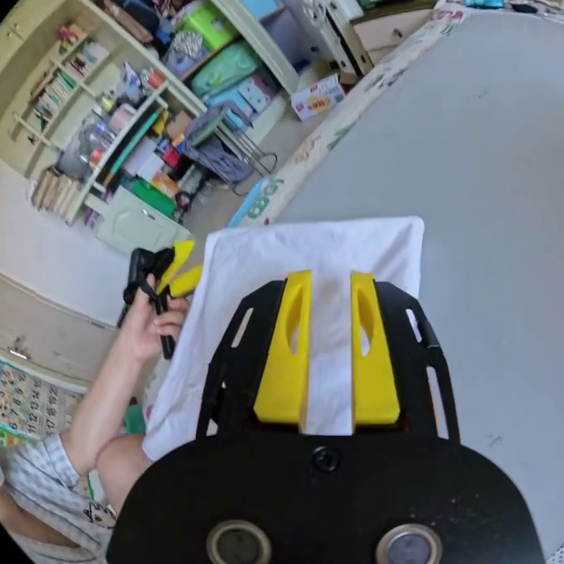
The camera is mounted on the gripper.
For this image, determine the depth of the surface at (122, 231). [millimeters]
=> Approximately 2305 mm
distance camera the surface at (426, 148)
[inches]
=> Approximately 12.4 in
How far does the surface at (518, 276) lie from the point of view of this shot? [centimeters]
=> Approximately 16.6 cm
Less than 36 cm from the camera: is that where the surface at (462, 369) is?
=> Yes
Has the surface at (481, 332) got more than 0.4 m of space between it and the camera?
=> No
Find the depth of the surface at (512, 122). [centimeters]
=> Approximately 22.1 cm
